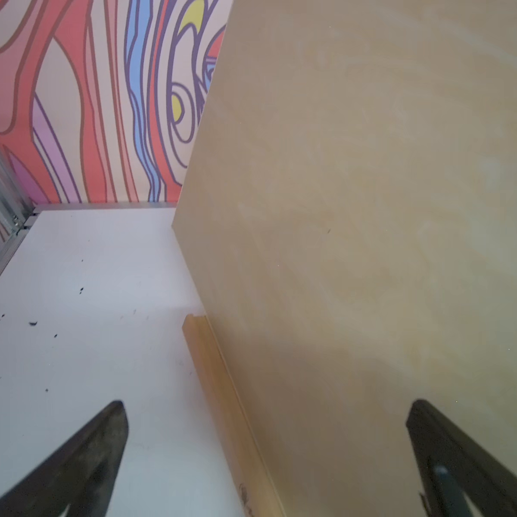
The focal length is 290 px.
[INFO] the large pale wooden board at x=427, y=221 height off gripper centerline, wrist view: up by 4.6 cm
